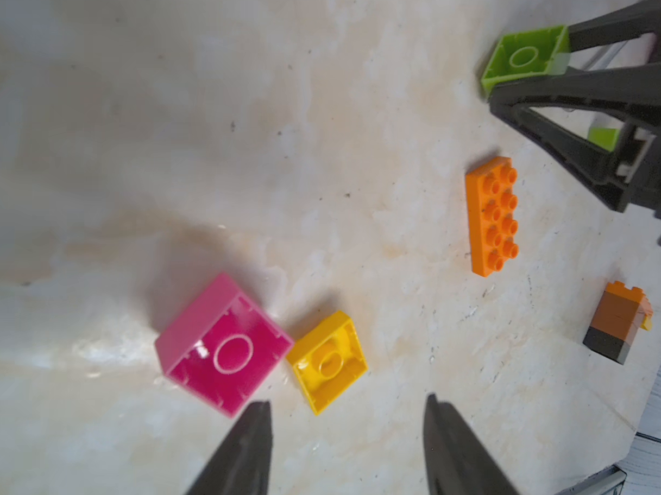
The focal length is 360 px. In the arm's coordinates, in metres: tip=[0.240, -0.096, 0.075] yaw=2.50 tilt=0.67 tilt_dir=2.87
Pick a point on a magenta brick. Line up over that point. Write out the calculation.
Magenta brick: pixel (220, 346)
Going straight down, the gripper lands at: (265, 332)
Error right in the picture ~ -0.016 m
Error up in the picture ~ 0.001 m
Picture right, in the arm's axes = (cos(yaw), sin(yaw)) = (cos(2.50), sin(2.50)) = (-0.801, 0.598)
Picture up, in the arm's axes = (-sin(yaw), cos(yaw)) = (-0.598, -0.801)
Move = error right * picture right + error up * picture up = -0.016 * (-0.801, 0.598) + 0.001 * (-0.598, -0.801) = (0.012, -0.010) m
Goal = tip + move = (0.240, -0.096) + (0.012, -0.010) = (0.252, -0.106) m
Distance to move = sqrt(0.012**2 + (-0.010)**2) = 0.016 m
Lined up before moving (within 0.02 m)? 0.016 < 0.02, so yes
